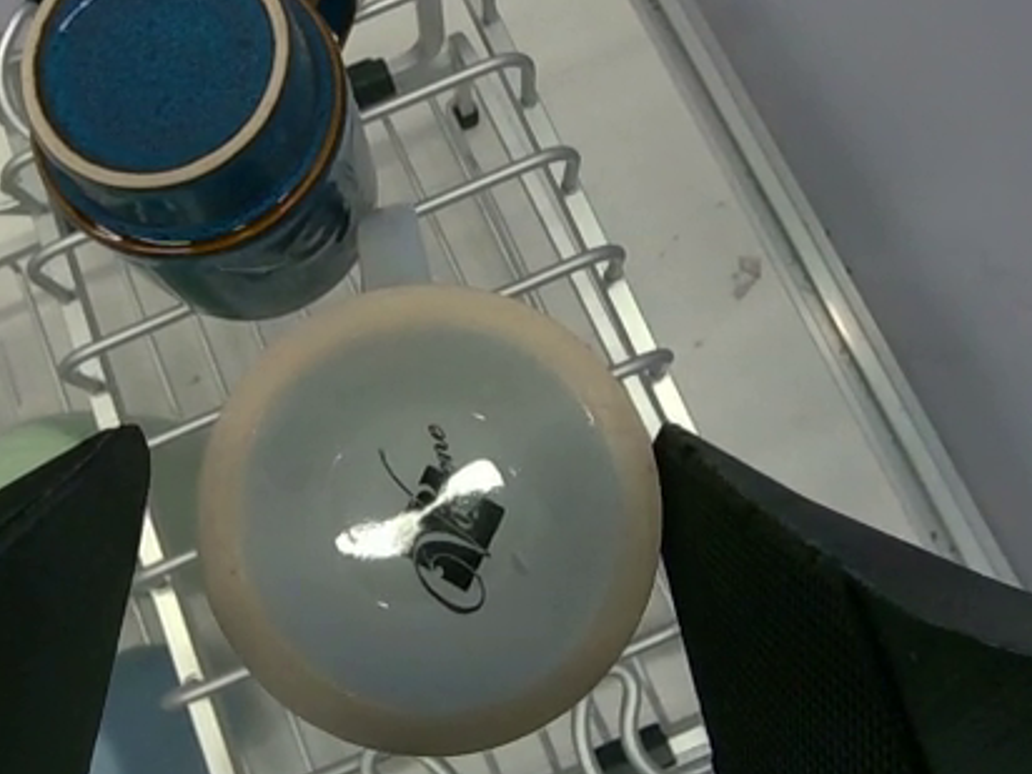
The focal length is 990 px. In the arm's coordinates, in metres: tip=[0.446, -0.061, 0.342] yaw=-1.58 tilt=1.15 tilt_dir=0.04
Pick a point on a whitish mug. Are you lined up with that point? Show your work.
Whitish mug: at (432, 559)
Going straight down, the gripper lands at: (391, 429)
Offset right in the image ≈ 0.006 m
Offset up in the image ≈ -0.019 m
Image right, in the arm's axes = (cos(yaw), sin(yaw)) = (cos(-1.58), sin(-1.58)) = (-0.009, -1.000)
Image up, in the arm's axes = (-sin(yaw), cos(yaw)) = (1.000, -0.009)
Move = offset right × image right + offset up × image up = 0.006 × (-0.009, -1.000) + (-0.019) × (1.000, -0.009) = (-0.019, -0.006) m
Target = tip + move = (0.446, -0.061) + (-0.019, -0.006) = (0.427, -0.067) m
Distance to move = √((-0.019)² + (-0.006)²) = 0.01992 m
Lined up (within 0.02 m)? 0.01992 < 0.02, so yes
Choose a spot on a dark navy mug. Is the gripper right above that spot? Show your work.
Dark navy mug: at (181, 96)
Going straight down, the gripper lands at: (391, 429)
Offset right in the image ≈ -0.040 m
Offset up in the image ≈ 0.062 m
Image right, in the arm's axes = (cos(yaw), sin(yaw)) = (cos(-1.58), sin(-1.58)) = (-0.009, -1.000)
Image up, in the arm's axes = (-sin(yaw), cos(yaw)) = (1.000, -0.009)
Move = offset right × image right + offset up × image up = -0.040 × (-0.009, -1.000) + 0.062 × (1.000, -0.009) = (0.062, 0.039) m
Target = tip + move = (0.446, -0.061) + (0.062, 0.039) = (0.508, -0.022) m
Distance to move = √(0.062² + 0.039²) = 0.073 m
Lined up (within 0.02 m)? 0.073 ≥ 0.02, so no
